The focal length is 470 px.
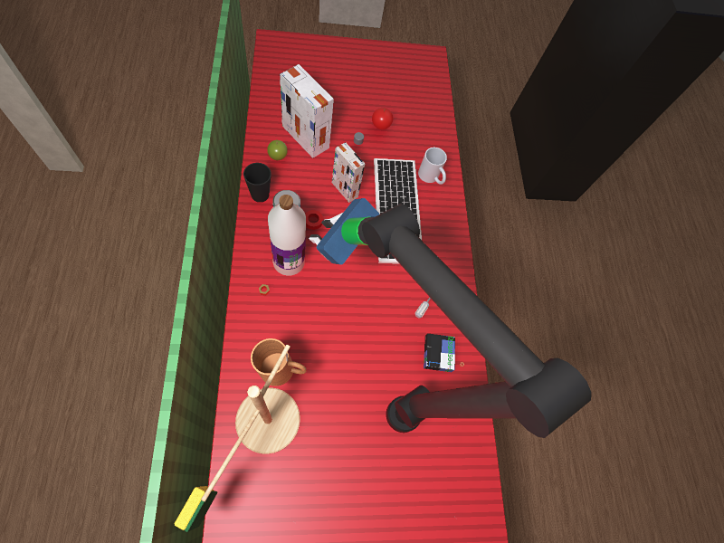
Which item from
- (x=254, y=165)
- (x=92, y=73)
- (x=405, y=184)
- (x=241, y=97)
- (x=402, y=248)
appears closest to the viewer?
(x=402, y=248)

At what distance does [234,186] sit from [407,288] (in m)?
0.718

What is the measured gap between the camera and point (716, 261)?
2.377 meters

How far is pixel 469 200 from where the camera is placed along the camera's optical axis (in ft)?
7.695

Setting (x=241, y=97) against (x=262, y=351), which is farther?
(x=241, y=97)

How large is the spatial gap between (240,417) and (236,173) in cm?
87.8

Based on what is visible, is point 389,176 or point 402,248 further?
point 389,176

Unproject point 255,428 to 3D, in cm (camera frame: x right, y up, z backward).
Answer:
(-25.0, -37.0, -110.3)

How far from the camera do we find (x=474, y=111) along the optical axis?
102.13 inches

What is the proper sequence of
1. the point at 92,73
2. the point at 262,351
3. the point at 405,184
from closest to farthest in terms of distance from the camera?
the point at 262,351
the point at 405,184
the point at 92,73

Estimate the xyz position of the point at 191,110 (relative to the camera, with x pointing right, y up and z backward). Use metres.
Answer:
(-0.859, 0.809, -2.362)

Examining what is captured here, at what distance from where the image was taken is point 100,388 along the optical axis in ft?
5.845

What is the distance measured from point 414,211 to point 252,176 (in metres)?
0.479

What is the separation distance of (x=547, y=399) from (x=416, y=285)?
808 mm

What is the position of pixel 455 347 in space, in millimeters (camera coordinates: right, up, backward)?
(252, -205, -1260)

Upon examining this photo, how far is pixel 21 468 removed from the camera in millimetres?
1644

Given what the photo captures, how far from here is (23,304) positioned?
187.4cm

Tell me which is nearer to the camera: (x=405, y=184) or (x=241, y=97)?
(x=405, y=184)

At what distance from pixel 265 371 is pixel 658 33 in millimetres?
1600

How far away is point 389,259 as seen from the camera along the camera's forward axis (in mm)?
1329

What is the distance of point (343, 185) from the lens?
4.499ft

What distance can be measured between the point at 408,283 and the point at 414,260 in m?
0.633

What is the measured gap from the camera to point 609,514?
182.0 centimetres
